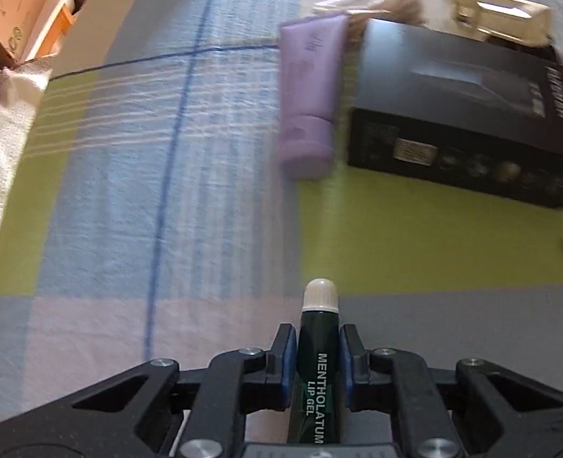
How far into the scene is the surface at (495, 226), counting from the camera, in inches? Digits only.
7.4
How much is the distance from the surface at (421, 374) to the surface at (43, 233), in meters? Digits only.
0.217
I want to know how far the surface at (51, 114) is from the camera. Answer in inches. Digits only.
10.0
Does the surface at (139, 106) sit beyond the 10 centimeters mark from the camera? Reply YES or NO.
YES
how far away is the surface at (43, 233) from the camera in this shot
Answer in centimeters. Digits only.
21.0
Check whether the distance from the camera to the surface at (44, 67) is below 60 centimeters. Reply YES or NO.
NO
